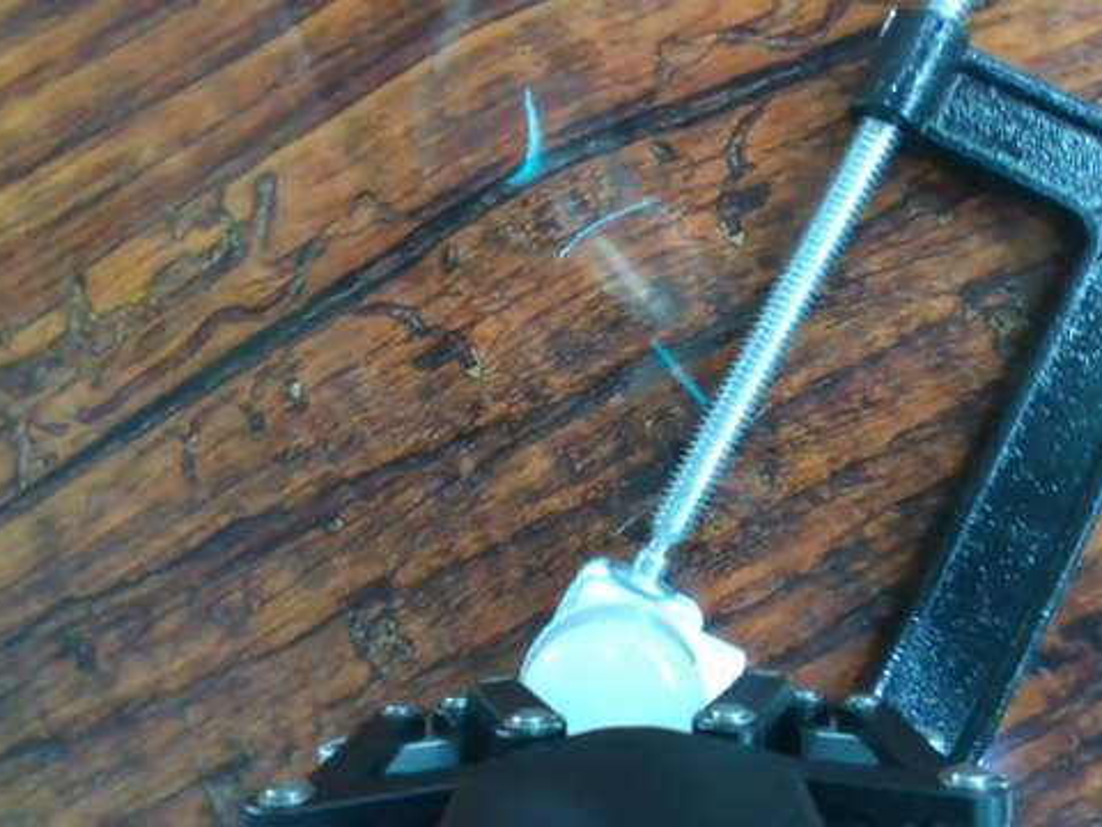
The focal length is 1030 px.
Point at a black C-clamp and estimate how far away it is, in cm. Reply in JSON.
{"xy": [1006, 125], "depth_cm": 35.2}
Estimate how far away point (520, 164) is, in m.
0.371
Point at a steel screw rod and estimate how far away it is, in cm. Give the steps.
Position in the image: (875, 138)
Endpoints: (643, 581), (885, 122)
Size in the image = √((885 − 643)² + (581 − 122)²) = 519 px
Actual size ≈ 17.2 cm
Distance = focal length × actual size / size in the image = 1030 × 17.2 / 519 = 34.1 cm
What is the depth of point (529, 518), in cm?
36.6
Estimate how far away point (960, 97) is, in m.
0.351
